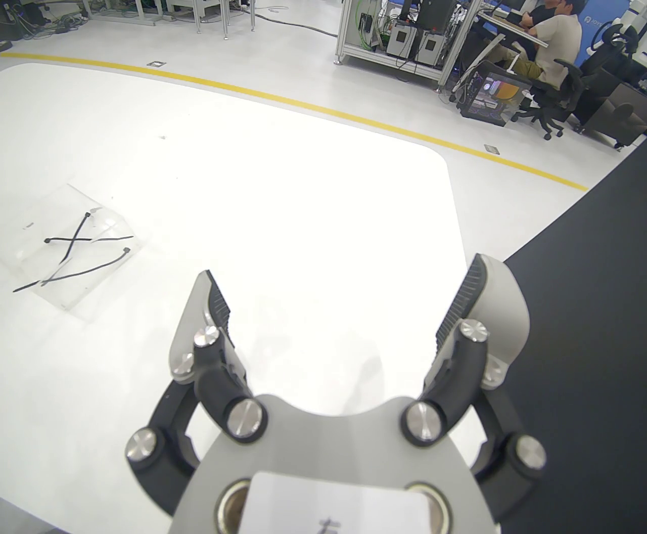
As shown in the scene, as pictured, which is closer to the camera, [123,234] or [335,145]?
[123,234]

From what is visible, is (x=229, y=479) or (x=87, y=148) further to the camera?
(x=87, y=148)

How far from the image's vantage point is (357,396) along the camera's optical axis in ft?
0.66

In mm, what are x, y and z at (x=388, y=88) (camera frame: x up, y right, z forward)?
(1749, 663, 2500)

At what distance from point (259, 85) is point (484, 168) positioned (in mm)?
2043

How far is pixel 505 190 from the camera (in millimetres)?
1762

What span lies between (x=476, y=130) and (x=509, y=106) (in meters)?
0.52

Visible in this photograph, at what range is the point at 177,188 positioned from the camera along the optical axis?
307 millimetres

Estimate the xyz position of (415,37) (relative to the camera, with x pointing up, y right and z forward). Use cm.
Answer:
(221.5, 91.8, 234.6)

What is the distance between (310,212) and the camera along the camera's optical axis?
319mm

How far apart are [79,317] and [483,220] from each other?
182.4 cm

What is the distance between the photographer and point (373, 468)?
5.0 centimetres

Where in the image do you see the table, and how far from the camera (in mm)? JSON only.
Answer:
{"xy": [278, 203], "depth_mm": 320}

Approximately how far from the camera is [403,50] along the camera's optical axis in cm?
246.0

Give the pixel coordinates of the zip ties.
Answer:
(76,238)

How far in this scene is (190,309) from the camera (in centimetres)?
9.4

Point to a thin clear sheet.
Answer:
(76, 298)

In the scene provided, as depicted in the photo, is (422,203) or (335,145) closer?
(422,203)

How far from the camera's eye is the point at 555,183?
77.74 inches

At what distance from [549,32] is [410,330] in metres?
3.46
